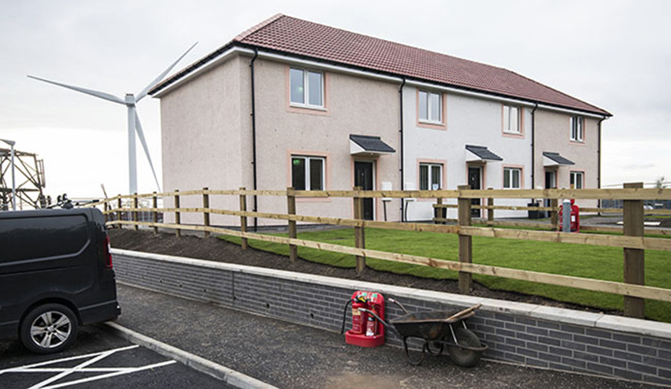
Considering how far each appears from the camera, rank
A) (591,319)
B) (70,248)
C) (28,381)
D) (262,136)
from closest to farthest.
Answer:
(591,319) < (28,381) < (70,248) < (262,136)

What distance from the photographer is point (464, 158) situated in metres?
19.9

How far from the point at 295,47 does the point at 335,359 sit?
38.1 ft

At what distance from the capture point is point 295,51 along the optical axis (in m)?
14.7

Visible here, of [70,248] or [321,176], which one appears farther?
[321,176]

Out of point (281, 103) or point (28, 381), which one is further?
point (281, 103)

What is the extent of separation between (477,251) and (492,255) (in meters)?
0.52

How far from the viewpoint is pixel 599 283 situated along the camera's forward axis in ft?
15.4

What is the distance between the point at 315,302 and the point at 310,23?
14.3m

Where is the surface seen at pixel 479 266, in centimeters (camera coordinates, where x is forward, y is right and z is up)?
(566, 177, -88)

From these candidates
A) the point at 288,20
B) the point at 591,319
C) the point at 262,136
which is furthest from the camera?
the point at 288,20

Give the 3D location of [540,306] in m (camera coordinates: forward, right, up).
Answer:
(5.10, 2.27, -1.24)

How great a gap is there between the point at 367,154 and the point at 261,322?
982 centimetres

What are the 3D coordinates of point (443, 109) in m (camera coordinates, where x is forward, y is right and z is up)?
(19.31, 4.51, 3.55)

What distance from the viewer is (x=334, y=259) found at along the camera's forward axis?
8281 millimetres

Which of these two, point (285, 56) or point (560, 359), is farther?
point (285, 56)

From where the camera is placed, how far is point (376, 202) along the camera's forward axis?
17000 millimetres

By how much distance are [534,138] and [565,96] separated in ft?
20.4

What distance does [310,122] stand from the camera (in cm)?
1523

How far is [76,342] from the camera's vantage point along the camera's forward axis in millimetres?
7094

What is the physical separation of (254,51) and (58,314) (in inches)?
368

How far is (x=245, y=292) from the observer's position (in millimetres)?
8445

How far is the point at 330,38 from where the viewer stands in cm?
1773
